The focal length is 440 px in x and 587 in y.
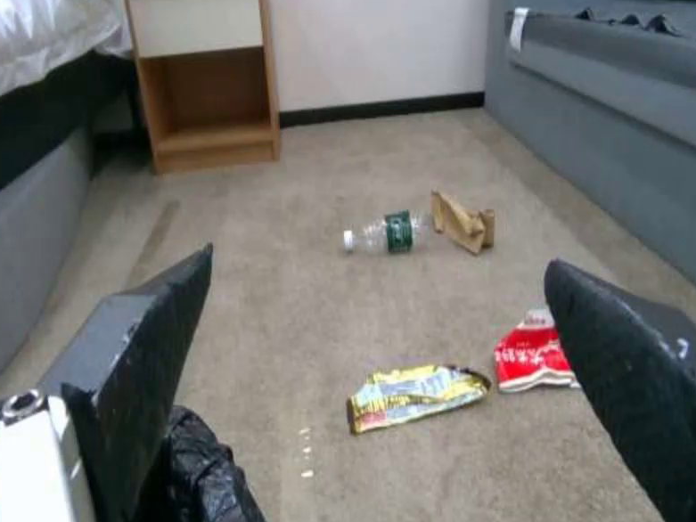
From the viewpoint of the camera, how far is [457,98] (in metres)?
1.768

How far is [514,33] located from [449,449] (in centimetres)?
117.7

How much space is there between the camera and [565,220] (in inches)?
40.49

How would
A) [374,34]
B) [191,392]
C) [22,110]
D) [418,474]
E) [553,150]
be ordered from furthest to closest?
[374,34] > [553,150] > [22,110] > [191,392] > [418,474]

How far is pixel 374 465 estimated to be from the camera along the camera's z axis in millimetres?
551

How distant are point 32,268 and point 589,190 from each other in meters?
1.253

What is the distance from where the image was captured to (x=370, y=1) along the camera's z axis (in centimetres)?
160.6

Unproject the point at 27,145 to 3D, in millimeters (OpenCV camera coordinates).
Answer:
(-658, -178, 887)

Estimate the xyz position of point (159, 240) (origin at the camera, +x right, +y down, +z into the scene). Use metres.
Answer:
(-0.454, -0.038, 1.053)

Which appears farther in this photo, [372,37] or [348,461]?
[372,37]

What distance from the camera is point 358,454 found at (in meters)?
0.566

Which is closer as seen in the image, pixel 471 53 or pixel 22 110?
pixel 22 110

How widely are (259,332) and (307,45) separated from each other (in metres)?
1.108

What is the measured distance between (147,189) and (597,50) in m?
1.233

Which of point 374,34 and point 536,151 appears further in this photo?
point 374,34

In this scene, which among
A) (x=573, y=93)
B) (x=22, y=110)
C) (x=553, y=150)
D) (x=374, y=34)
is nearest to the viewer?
(x=22, y=110)

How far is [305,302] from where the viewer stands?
0.829 meters

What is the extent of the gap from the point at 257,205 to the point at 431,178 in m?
0.494

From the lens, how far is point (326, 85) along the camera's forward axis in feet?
5.536

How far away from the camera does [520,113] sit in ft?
4.716

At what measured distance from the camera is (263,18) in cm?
129.8

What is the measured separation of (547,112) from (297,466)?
1081 millimetres

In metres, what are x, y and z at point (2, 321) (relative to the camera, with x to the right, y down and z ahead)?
(-0.586, 0.077, 0.727)
